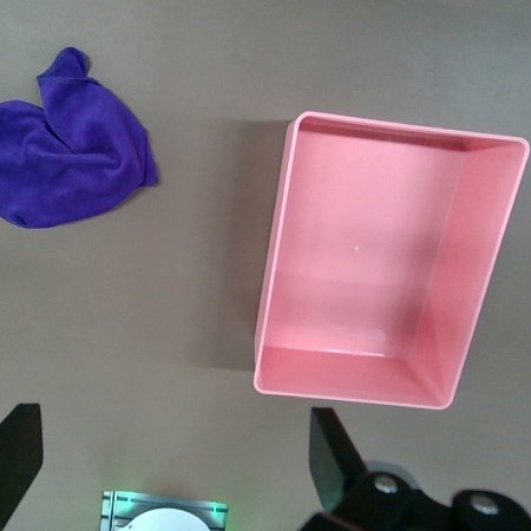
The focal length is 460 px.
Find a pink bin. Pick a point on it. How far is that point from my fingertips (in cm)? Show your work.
Where the fingertips would meet: pixel (180, 415), depth ~ 16.4 cm
Pink bin: pixel (389, 221), depth ~ 58.0 cm
Ahead = object depth - fingertip depth = 58.0 - 16.4 = 41.6 cm
Right of the fingertips ~ 23.9 cm
Down from the fingertips ~ -9.6 cm
Total distance = sqrt(ahead**2 + right**2 + down**2) = sqrt(41.6**2 + 23.9**2 + (-9.6)**2) = 48.9 cm
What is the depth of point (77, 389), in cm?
65.5
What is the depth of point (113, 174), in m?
0.540
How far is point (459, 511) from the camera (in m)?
0.094
